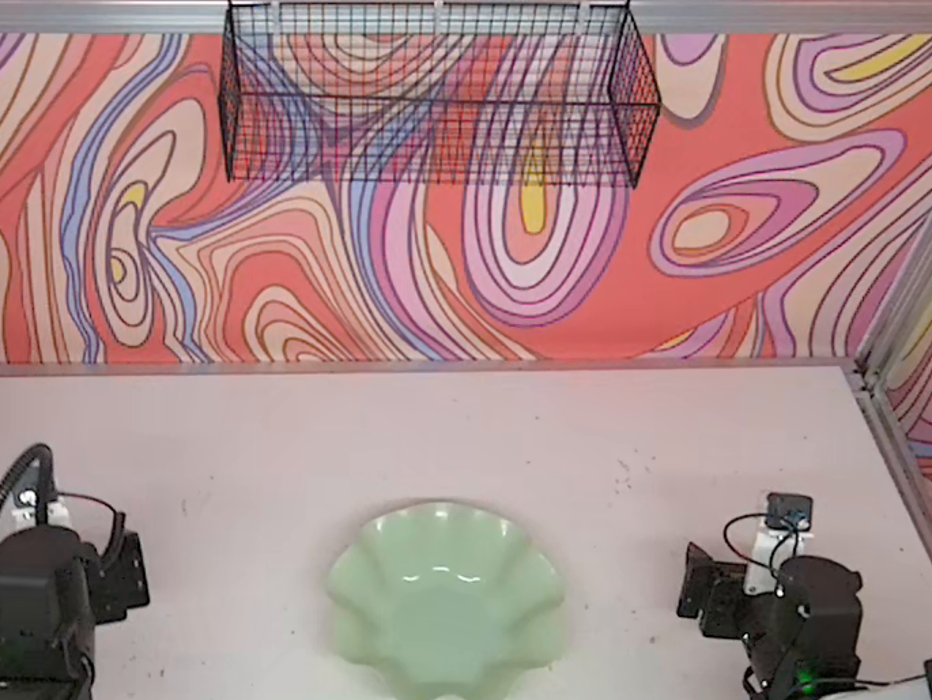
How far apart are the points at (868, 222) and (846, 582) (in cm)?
56.1
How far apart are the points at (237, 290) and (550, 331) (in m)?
0.390
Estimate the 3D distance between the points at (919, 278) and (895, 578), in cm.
36.4
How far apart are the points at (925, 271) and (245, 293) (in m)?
0.792
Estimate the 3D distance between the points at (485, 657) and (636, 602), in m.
0.176
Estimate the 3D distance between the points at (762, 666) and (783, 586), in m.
0.086
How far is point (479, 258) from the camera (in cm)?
117.0
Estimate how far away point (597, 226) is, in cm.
114.4
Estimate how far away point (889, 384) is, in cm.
128.5
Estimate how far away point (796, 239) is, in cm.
115.5
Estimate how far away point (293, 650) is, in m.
0.996
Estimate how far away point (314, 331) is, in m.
1.244
